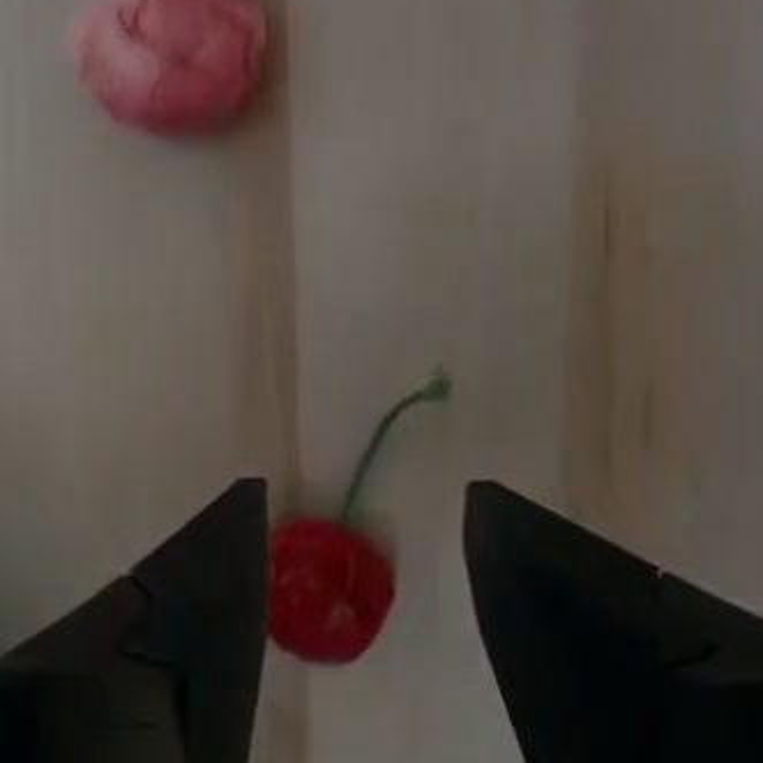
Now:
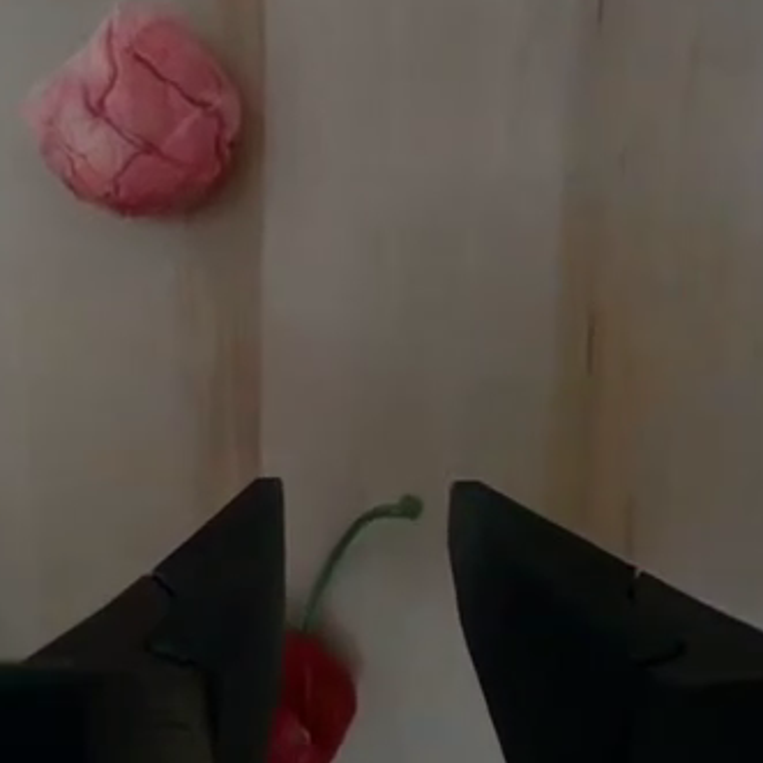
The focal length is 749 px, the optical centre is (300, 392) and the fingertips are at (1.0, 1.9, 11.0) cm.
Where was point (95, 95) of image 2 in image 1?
[129, 14]
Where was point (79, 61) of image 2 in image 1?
out of view
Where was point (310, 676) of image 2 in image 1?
[352, 560]
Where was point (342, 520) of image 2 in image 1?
[381, 409]
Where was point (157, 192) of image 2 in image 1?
[189, 104]
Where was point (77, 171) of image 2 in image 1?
[114, 92]
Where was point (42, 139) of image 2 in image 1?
[81, 62]
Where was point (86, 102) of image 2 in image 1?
[121, 23]
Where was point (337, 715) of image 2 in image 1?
[376, 601]
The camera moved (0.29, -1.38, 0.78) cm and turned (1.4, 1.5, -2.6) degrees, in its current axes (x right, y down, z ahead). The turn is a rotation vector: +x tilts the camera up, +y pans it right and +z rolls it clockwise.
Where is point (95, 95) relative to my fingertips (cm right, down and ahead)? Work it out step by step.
In image 1: (129, 14)
Lens distortion: small
Without the rotation = (129, 14) rotated by (-1.4, -1.5, 2.6) degrees = (127, 27)
Disparity in y = 27 - 95 = -68 px
Pixels from centre = 27 - 392 = -365 px
Depth = (focal length · move down - pixels from centre · move ahead) / disparity = (749 · (-1.38) - (-365) · 0.78) / (-68) = (-1033.62 - (-284.7)) / (-68) = -748.92 / (-68) = 11.0 cm
Right of the camera = (x - centre x) · depth / focal length = (95 - 300) · 11.0 / 749 = -3.0 cm
Down from the camera = (y - centre y) · depth / focal length = (95 - 392) · 11.0 / 749 = -4.4 cm
Offset = (right, down, depth) - fingertips = (-3.0, -4.4, 11.0) - (1.0, 1.9, 11.0) = (-4.0, -6.3, 0.0) cm
Between the fingers? no
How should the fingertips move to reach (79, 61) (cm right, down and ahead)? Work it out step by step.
In image 1: out of view, so can't triangulate
Depth by eye ≈ 11.2 cm
Right of the camera = (x - centre x) · depth / focal length = (79 - 300) · 11.2 / 749 = -3.3 cm
Down from the camera = (y - centre y) · depth / focal length = (61 - 392) · 11.2 / 749 = -4.9 cm
Offset = (right, down, depth) - fingertips = (-3.3, -4.9, 11.2) - (1.0, 1.9, 11.0) = (-4.3, -6.8, 0.2) cm
Between the fingers? no
